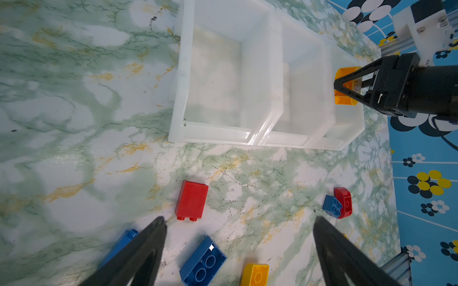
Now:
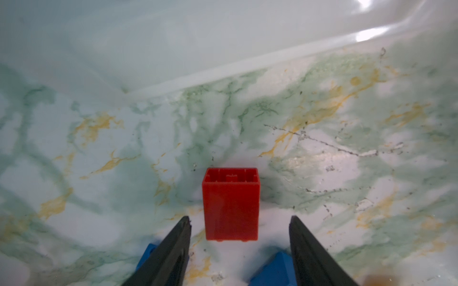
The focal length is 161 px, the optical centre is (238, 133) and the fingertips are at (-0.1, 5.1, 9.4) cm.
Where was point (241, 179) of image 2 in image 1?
[200, 189]
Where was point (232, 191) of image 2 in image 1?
[195, 194]
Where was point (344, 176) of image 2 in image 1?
[237, 194]
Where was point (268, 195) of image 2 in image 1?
[207, 200]
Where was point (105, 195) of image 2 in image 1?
[115, 187]
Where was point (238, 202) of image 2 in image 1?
[196, 200]
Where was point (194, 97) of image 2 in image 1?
[188, 147]
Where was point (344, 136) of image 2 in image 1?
[237, 176]
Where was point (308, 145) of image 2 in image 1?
[225, 177]
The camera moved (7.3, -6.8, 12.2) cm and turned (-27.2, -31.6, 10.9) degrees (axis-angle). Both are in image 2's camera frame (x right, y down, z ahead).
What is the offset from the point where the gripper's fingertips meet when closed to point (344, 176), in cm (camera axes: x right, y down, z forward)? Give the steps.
Same point in image 1: (237, 194)
Lens distortion: small
Without the rotation = (237, 194) rotated by (27.2, 31.6, -10.9) degrees = (340, 106)
Shift in y = 106 - 176 = -70 px
Pixels from centre = 106 - 133 = -27 px
Depth = (focal length * move down - pixels from centre * move ahead) / shift = (161 * (-6.8) - (-27) * 12.2) / (-70) = (-1094.8 - (-329.4)) / (-70) = -765.4 / (-70) = 10.9 cm
Right of the camera = (x - centre x) * depth / focal length = (344 - 238) * 10.9 / 161 = 7.2 cm
Down from the camera = (y - centre y) * depth / focal length = (176 - 133) * 10.9 / 161 = 2.9 cm
From the fingertips = (right, down, depth) - fingertips = (7.2, 2.9, 10.9) - (-0.1, 5.1, 9.4) = (7.3, -2.2, 1.5) cm
Between the fingers? no
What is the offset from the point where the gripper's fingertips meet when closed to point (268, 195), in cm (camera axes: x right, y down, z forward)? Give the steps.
Same point in image 1: (207, 200)
Lens distortion: small
Without the rotation = (207, 200) rotated by (27.2, 31.6, -10.9) degrees = (305, 116)
Shift in y = 116 - 195 = -79 px
Pixels from centre = 116 - 133 = -17 px
Depth = (focal length * move down - pixels from centre * move ahead) / shift = (161 * (-6.8) - (-17) * 12.2) / (-79) = (-1094.8 - (-207.4)) / (-79) = -887.4 / (-79) = 11.2 cm
Right of the camera: about 2.1 cm
Down from the camera: about 4.1 cm
From the fingertips = (right, down, depth) - fingertips = (2.1, 4.1, 11.2) - (-0.1, 5.1, 9.4) = (2.2, -1.0, 1.8) cm
Between the fingers? no
